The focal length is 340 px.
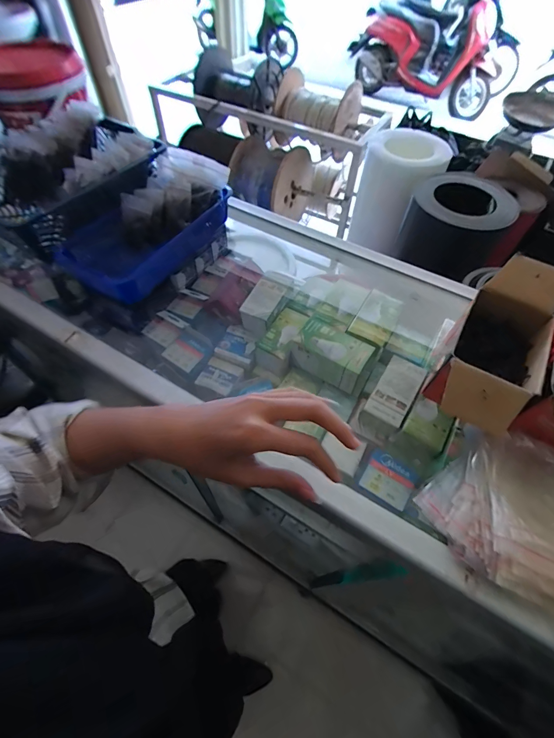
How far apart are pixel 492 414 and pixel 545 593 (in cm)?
14.4

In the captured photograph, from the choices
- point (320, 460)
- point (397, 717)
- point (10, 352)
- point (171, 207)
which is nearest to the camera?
point (320, 460)

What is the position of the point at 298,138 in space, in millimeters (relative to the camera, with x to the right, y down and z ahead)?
(96, -1016, 1490)

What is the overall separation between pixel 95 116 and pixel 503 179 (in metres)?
1.211

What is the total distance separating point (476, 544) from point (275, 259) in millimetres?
971

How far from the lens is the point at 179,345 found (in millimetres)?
576

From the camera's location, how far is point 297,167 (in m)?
1.342

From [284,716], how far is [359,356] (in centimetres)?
176.2

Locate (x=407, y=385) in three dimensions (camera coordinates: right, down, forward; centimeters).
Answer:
(18.6, 2.4, 48.1)

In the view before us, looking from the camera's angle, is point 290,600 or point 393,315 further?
point 290,600

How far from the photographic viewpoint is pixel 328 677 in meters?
1.436

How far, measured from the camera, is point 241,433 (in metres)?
0.219

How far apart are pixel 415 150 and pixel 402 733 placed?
194.3cm

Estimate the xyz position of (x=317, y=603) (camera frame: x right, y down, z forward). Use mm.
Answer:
(183, 1077, 1547)

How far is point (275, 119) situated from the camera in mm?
1362

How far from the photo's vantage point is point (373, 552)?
52.1 cm

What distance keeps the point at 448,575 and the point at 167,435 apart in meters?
0.270

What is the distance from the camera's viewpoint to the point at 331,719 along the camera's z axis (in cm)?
134.9

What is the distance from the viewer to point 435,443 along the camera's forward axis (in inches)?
17.62

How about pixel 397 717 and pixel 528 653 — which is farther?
pixel 397 717

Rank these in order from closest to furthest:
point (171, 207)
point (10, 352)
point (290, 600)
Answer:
point (171, 207) → point (10, 352) → point (290, 600)

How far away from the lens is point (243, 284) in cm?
60.6
